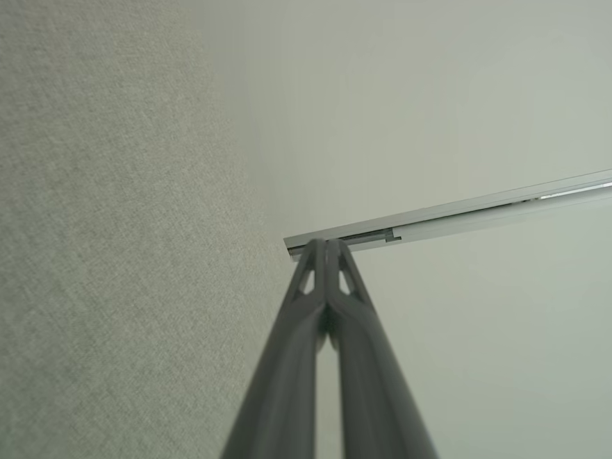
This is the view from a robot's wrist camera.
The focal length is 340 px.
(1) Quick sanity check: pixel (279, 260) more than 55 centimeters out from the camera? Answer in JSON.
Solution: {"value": false}
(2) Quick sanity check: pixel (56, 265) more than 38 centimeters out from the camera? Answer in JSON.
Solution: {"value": false}
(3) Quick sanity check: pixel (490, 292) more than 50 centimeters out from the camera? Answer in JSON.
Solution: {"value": true}
